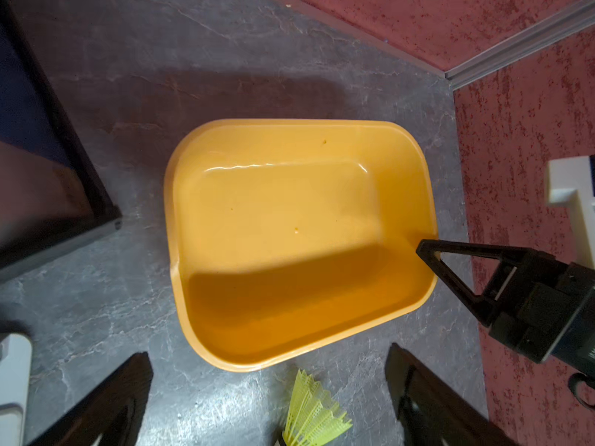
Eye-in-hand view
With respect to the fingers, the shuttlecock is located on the right.
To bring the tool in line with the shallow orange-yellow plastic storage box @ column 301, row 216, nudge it right.
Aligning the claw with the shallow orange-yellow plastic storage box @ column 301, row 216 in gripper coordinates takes 3.2 cm right and 2.3 cm down.
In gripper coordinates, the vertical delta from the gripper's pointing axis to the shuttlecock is 16.9 cm down.
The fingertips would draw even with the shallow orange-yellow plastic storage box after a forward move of 16.7 cm.
